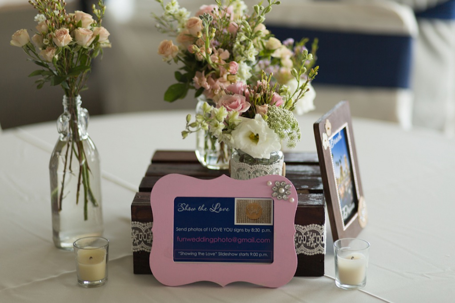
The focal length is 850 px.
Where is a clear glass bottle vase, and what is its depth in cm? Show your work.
Position in the image: (75, 178)
Opposite edges: (72, 248), (73, 98)
Apparent span = √((73 − 72)² + (248 − 98)²) = 150 px
Actual span ≈ 22.7 cm
Depth = focal length × actual span / apparent span = 850 × 22.7 / 150 = 128.6 cm
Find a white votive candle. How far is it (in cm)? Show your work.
Position in the image: (351, 263)
Opposite edges: (349, 289), (352, 238)
Apparent span = √((352 − 349)² + (289 − 238)²) = 51 px
Actual span ≈ 7.0 cm
Depth = focal length × actual span / apparent span = 850 × 7.0 / 51 = 116.7 cm
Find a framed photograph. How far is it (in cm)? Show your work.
Position in the image: (341, 171)
Opposite edges: (333, 109), (349, 237)
Apparent span = √((349 − 333)² + (237 − 109)²) = 129 px
Actual span ≈ 20.0 cm
Depth = focal length × actual span / apparent span = 850 × 20.0 / 129 = 131.8 cm
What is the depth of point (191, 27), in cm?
126.8
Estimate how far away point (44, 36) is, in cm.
119.9
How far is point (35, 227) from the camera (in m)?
1.38
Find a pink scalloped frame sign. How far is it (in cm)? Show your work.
Position in the image: (223, 230)
Opposite edges: (152, 230), (294, 231)
Apparent span = √((294 − 152)² + (231 − 230)²) = 142 px
Actual span ≈ 19.7 cm
Depth = focal length × actual span / apparent span = 850 × 19.7 / 142 = 117.9 cm
